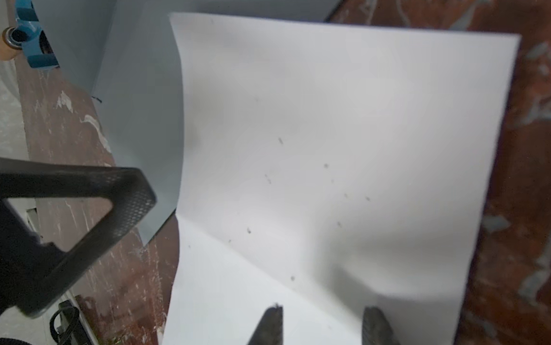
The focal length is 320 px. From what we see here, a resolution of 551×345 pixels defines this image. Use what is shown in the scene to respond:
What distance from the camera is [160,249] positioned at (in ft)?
0.684

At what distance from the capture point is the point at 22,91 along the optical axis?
44.9 centimetres

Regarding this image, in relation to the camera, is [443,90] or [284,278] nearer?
[443,90]

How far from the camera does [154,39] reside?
16.1cm

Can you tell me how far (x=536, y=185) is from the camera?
58mm

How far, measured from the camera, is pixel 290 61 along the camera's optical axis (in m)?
0.096

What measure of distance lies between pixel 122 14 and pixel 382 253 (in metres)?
0.180

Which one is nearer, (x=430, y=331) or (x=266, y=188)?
(x=430, y=331)

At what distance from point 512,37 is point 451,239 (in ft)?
0.142

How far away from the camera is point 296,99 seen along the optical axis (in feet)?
0.321

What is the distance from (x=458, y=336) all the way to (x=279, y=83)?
0.267ft

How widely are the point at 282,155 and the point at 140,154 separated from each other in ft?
0.400

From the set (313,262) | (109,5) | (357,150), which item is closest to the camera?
(357,150)

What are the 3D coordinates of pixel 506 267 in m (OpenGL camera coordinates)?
(0.051, -0.019, -0.066)

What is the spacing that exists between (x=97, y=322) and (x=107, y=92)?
252 mm

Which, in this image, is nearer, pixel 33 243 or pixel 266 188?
pixel 266 188

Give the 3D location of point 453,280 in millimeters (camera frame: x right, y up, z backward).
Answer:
(43, -24, -75)

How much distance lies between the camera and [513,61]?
55 millimetres

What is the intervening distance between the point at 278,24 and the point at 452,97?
5.7cm

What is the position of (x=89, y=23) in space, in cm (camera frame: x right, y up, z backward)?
(-10.7, 8.2, -19.8)

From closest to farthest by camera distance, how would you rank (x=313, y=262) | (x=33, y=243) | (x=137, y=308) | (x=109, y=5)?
1. (x=313, y=262)
2. (x=33, y=243)
3. (x=109, y=5)
4. (x=137, y=308)

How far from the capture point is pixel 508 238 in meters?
0.064

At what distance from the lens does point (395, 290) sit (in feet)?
0.288
